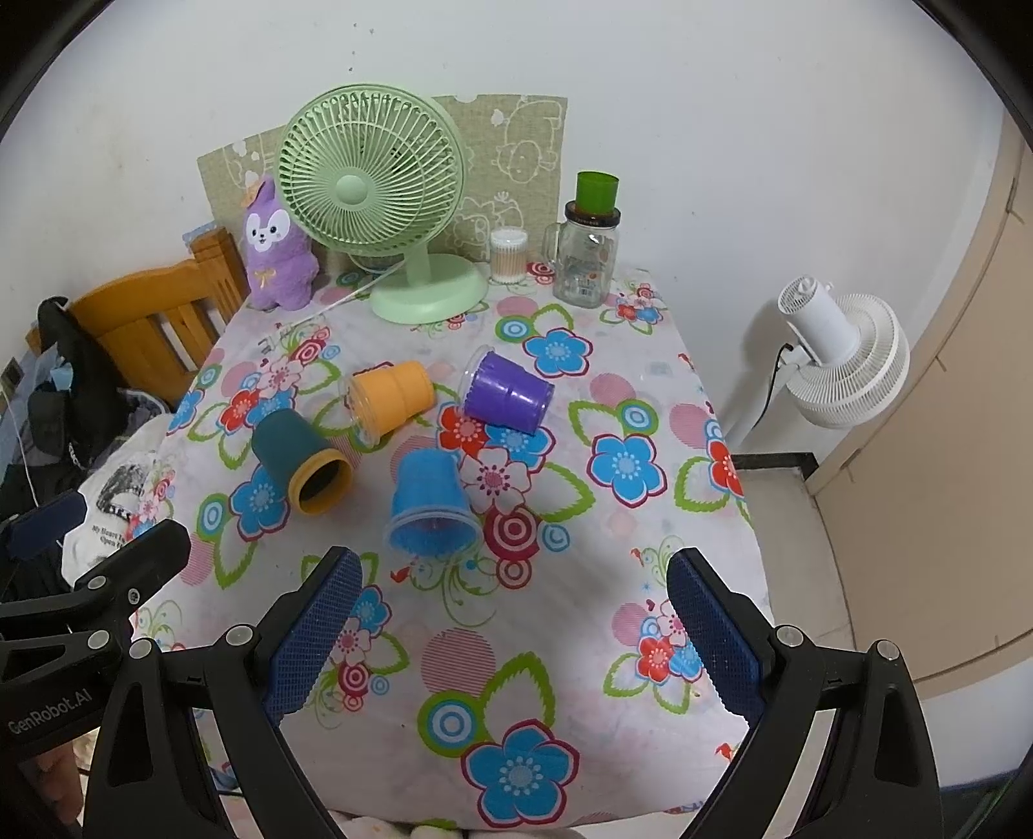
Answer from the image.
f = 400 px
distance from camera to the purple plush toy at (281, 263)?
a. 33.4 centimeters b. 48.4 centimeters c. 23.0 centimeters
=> b
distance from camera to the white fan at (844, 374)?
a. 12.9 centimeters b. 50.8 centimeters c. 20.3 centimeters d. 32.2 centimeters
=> b
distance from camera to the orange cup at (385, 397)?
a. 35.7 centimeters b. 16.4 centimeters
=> a
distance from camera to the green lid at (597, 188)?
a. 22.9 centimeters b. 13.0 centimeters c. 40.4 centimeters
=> c
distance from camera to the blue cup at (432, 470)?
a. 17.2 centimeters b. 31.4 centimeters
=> b
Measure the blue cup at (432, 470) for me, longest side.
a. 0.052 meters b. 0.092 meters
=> b
